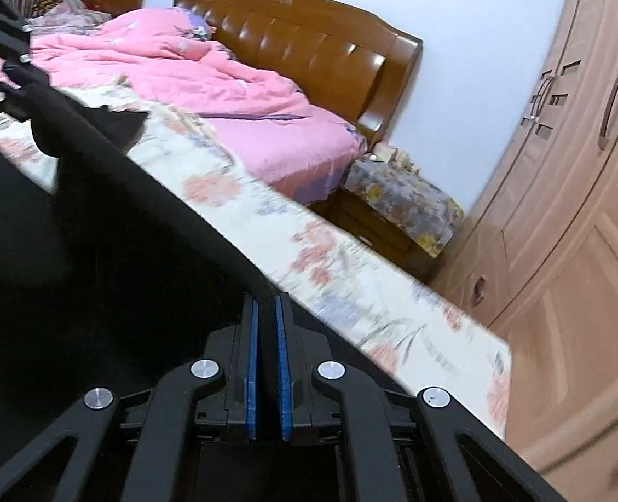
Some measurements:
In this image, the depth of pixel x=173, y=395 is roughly 0.2 feet.
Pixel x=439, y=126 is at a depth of 4.9 feet.
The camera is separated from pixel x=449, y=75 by 4.5 feet.
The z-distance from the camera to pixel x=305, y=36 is 4.9 feet.
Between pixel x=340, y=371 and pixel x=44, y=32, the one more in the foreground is pixel x=340, y=371.
